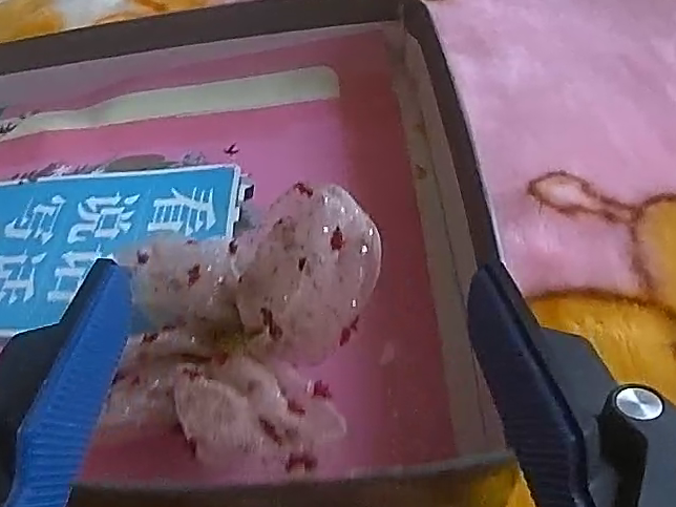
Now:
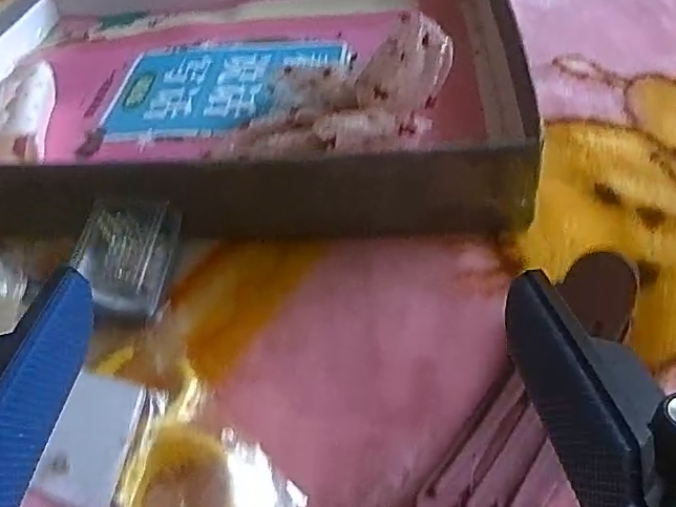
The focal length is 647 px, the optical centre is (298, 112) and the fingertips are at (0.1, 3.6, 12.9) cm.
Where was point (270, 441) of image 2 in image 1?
out of view
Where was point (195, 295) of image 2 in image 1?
out of view
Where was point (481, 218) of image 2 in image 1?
out of view
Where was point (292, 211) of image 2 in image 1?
out of view
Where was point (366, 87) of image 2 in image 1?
[252, 302]
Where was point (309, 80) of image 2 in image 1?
[172, 279]
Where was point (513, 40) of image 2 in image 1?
[467, 162]
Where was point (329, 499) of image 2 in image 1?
out of view
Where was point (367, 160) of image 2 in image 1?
[255, 490]
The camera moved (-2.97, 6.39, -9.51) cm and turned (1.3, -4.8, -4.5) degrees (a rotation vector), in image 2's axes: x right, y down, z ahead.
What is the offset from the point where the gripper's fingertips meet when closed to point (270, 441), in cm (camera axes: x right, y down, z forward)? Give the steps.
Same point in image 1: out of view, so can't triangulate
Depth by eye ≈ 17.1 cm
Right of the camera ≈ -0.8 cm
Down from the camera ≈ 9.6 cm
Offset = (right, down, depth) - fingertips = (-0.8, 9.6, 17.1) - (0.1, 3.6, 12.9) = (-0.9, 6.0, 4.2) cm
Between the fingers? no
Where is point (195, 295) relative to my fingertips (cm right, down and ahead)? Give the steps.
Same point in image 1: out of view, so can't triangulate
Depth by eye ≈ 21.9 cm
Right of the camera ≈ -3.6 cm
Down from the camera ≈ 6.5 cm
Offset = (right, down, depth) - fingertips = (-3.6, 6.5, 21.9) - (0.1, 3.6, 12.9) = (-3.7, 2.9, 9.0) cm
Between the fingers? no
